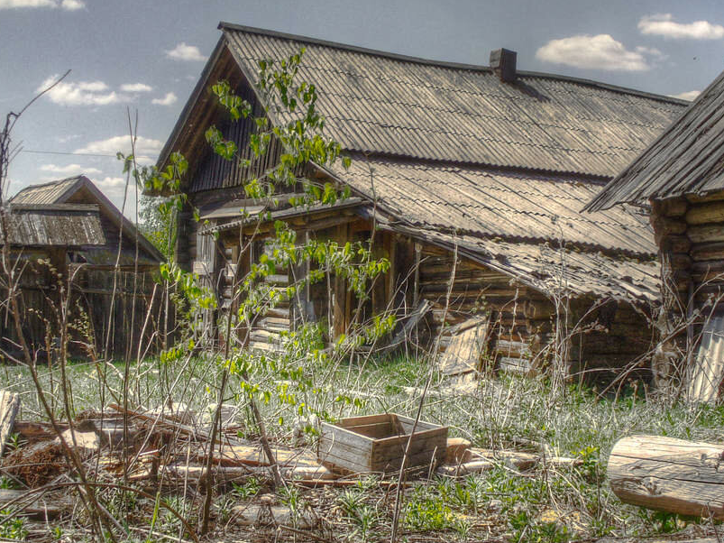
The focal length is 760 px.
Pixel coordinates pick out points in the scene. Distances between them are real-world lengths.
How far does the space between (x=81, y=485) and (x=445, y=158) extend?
1160cm

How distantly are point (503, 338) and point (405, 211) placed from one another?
2251 millimetres

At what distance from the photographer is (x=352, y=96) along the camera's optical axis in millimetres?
15072

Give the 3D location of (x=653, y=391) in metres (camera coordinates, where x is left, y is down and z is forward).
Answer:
(-2.99, 1.23, 7.67)

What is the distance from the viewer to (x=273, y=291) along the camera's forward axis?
148 inches

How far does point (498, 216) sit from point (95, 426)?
8.16 metres

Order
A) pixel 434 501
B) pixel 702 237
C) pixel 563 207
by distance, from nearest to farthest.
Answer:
pixel 434 501, pixel 702 237, pixel 563 207

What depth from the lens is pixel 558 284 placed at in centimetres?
875

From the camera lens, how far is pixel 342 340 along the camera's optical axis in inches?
151

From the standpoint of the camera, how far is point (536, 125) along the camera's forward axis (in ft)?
56.1

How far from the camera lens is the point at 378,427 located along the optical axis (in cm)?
524

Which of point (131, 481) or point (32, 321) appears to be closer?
point (131, 481)

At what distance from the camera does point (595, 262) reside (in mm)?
10699

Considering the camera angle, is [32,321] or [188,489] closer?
[188,489]

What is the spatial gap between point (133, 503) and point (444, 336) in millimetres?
7671

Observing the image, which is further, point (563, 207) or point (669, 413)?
point (563, 207)

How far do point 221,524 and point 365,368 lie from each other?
576 cm

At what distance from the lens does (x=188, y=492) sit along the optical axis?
4.31 m

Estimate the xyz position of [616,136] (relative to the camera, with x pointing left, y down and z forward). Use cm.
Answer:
(-607, -321, 1798)

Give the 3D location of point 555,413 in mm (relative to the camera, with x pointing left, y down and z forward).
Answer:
(-1541, 1129, 5956)

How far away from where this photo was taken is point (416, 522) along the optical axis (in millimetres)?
3963

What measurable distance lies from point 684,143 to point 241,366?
24.6ft

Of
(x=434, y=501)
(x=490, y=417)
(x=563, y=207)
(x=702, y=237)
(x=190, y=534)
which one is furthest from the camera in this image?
(x=563, y=207)
